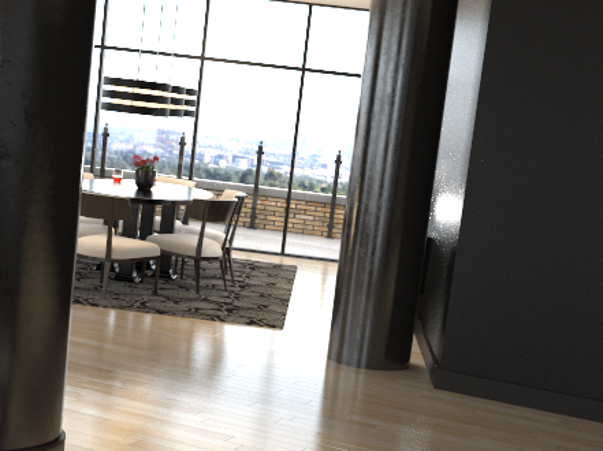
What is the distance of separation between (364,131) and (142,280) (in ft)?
10.3

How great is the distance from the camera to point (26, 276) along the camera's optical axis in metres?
4.33

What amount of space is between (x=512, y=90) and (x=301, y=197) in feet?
20.8

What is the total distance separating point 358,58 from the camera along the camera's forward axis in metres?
13.2

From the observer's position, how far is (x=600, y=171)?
274 inches

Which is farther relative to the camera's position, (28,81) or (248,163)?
(248,163)

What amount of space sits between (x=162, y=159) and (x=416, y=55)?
20.5 feet

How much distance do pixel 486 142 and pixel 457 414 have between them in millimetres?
1633

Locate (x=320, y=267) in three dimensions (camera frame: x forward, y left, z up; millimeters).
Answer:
(12780, -202, -445)

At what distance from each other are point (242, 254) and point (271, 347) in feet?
16.5

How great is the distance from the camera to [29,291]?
4.34 meters

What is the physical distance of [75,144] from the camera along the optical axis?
444 cm

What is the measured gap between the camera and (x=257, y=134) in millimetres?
13314

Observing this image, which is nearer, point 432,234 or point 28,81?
point 28,81

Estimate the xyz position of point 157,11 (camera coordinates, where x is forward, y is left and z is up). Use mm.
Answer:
(13251, 1554, 2300)

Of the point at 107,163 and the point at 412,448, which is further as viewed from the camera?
the point at 107,163

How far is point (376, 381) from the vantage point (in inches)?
291

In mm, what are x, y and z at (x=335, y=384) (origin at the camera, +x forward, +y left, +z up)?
(7168, -205, -952)

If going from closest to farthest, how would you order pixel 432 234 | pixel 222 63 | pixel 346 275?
pixel 346 275 → pixel 432 234 → pixel 222 63

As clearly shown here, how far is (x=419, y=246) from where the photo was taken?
306 inches

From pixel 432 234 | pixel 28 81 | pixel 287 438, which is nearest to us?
pixel 28 81

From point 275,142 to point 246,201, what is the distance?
717mm

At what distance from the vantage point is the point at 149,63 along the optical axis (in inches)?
524
